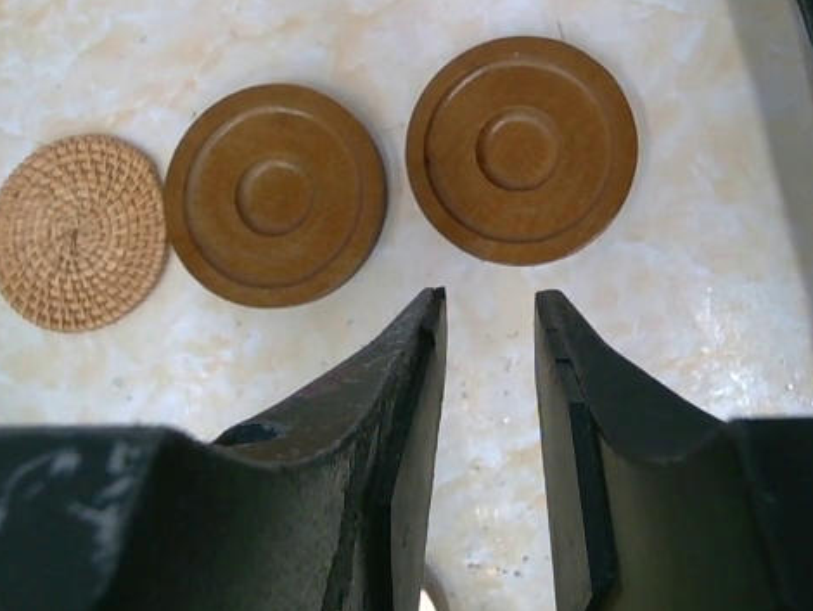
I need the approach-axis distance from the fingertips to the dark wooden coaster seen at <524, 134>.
15.5 centimetres
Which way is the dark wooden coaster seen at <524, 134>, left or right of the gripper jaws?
right
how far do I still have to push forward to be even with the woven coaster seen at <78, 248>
12.2 centimetres
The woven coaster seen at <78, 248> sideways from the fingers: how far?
21.0 centimetres to the left
